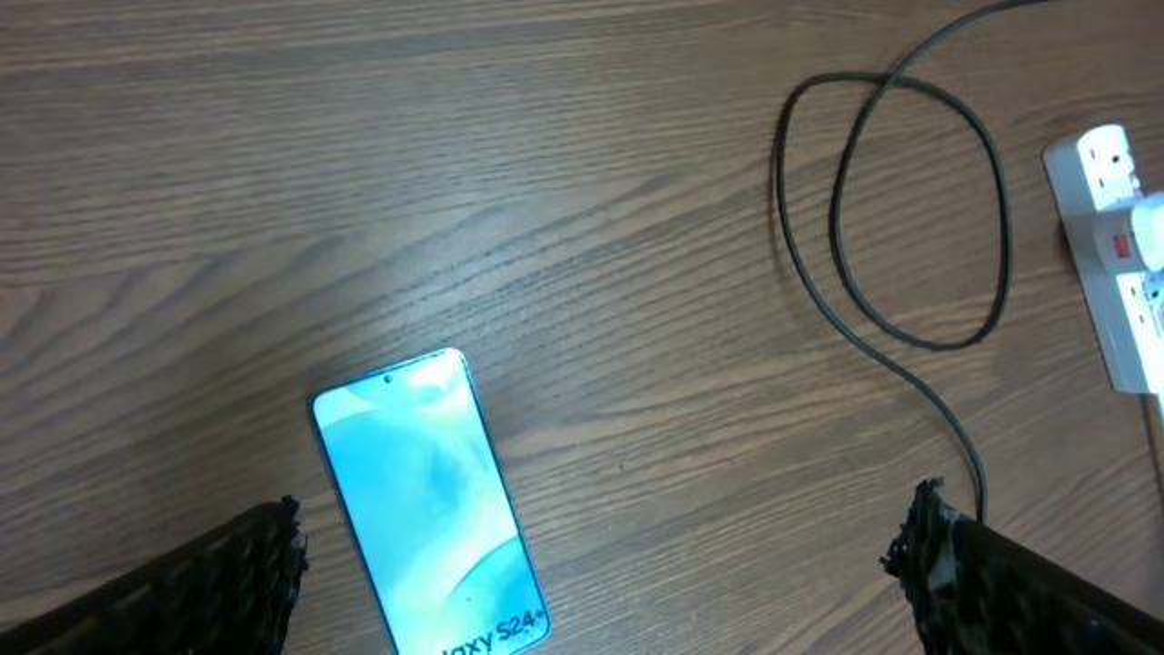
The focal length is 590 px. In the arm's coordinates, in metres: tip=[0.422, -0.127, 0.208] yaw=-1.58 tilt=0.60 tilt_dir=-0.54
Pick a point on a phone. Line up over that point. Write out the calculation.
Phone: pixel (410, 453)
Where the gripper would land: (443, 418)
Gap right in the picture ≈ -0.016 m
Gap up in the picture ≈ -0.016 m
Picture right, in the arm's axes = (cos(yaw), sin(yaw)) = (cos(-1.58), sin(-1.58)) = (-0.009, -1.000)
Picture up, in the arm's axes = (-sin(yaw), cos(yaw)) = (1.000, -0.009)
Move = gap right × picture right + gap up × picture up = -0.016 × (-0.009, -1.000) + (-0.016) × (1.000, -0.009) = (-0.016, 0.016) m
Goal = tip + move = (0.422, -0.127) + (-0.016, 0.016) = (0.406, -0.111) m
Distance to move = √((-0.016)² + 0.016²) = 0.023 m
Lined up to begin with (within 0.02 m)? 0.023 ≥ 0.02, so no
